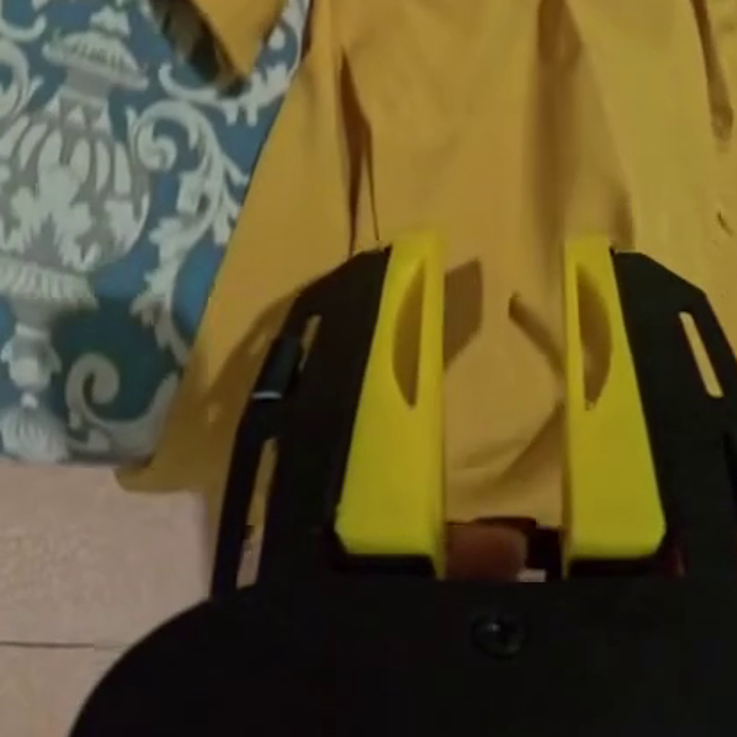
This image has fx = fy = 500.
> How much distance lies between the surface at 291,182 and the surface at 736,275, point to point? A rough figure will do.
I get 48 cm.
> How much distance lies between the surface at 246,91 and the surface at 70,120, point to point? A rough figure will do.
I get 9 cm.
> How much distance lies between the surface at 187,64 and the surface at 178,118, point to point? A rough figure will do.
I get 3 cm.
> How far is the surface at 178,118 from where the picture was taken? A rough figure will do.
About 21 cm.
